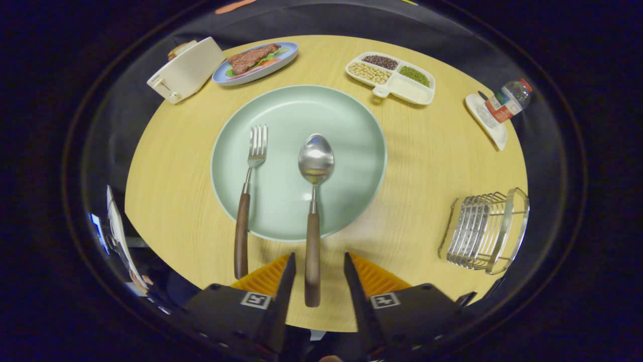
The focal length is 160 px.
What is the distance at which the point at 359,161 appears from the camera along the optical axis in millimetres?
177

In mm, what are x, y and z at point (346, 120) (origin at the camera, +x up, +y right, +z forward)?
(90, 25, 188)

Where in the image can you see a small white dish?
(495, 131)

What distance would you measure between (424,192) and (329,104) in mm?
178

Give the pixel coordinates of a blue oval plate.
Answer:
[289, 55]

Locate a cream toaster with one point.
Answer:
[185,70]

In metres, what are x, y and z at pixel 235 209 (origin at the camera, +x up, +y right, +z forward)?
(-0.034, -0.103, 0.162)

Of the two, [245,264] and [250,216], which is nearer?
[245,264]

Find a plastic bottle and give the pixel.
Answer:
[508,100]

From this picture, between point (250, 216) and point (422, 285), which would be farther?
point (250, 216)

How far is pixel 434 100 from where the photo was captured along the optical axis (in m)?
0.21

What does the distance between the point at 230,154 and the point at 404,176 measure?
22.1 cm

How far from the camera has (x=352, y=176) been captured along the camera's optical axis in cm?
17.4

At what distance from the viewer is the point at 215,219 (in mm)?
175

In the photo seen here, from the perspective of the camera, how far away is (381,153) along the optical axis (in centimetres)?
16.0

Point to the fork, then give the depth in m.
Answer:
(242, 224), 0.135 m

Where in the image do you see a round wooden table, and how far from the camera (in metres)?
(432, 166), 0.182 metres

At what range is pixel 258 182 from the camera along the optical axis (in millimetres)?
178

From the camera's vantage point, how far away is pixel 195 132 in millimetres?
205

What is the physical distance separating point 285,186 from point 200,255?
0.626ft

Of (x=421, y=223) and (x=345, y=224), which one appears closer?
(x=345, y=224)

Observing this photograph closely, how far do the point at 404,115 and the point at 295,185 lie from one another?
19.2 centimetres

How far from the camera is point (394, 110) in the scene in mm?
202
